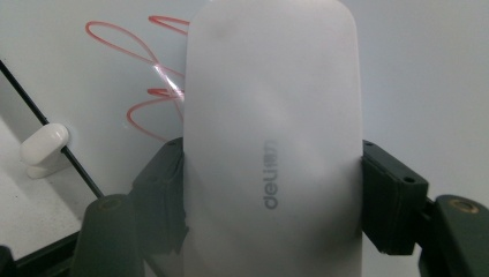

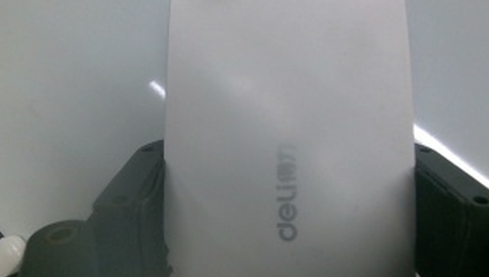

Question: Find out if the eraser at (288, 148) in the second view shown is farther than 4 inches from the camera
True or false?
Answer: False.

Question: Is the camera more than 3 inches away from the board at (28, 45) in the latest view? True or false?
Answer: True.

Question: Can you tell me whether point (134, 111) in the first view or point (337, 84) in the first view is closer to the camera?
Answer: Point (337, 84) in the first view, I think.

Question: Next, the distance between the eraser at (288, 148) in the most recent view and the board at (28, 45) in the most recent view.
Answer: The distance is about 4.8 inches.

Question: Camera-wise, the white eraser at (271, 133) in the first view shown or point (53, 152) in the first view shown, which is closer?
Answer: The white eraser at (271, 133) in the first view shown.

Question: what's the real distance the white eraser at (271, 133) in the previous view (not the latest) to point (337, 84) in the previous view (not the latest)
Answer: ~1.1 inches

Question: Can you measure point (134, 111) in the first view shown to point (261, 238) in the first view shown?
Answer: It's about 3.2 inches.

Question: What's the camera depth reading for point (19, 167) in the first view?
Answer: It's 4.9 inches away.

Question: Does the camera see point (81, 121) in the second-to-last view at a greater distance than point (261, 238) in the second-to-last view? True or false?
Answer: True.

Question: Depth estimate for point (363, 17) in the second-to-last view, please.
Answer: Roughly 4.7 inches.

